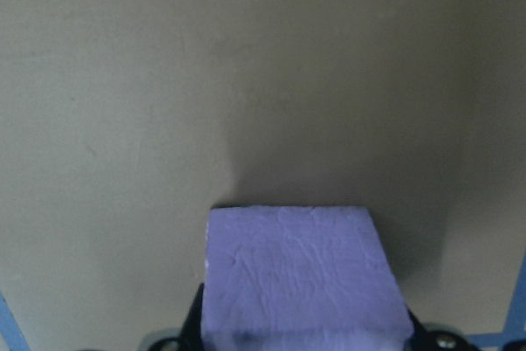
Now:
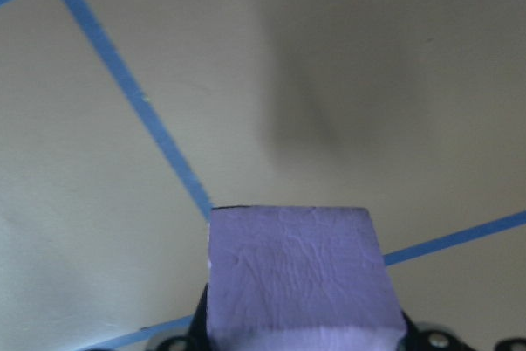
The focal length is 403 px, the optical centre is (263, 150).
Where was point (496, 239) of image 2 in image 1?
out of view
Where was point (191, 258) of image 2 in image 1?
out of view
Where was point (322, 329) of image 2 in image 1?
moved
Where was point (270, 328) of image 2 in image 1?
moved
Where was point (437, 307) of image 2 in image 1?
out of view
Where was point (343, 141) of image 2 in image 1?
out of view
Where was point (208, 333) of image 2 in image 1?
on the gripper
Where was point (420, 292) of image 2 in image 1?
out of view
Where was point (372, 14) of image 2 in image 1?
out of view
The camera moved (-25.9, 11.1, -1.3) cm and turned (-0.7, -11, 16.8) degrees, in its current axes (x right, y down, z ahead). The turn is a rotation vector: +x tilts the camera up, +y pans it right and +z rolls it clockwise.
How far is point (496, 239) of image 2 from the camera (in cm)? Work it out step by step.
Match in image 1: out of view, so can't triangulate
Depth ≈ 25.8 cm
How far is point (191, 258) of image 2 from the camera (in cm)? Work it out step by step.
Match in image 1: out of view, so can't triangulate
Depth ≈ 27.4 cm
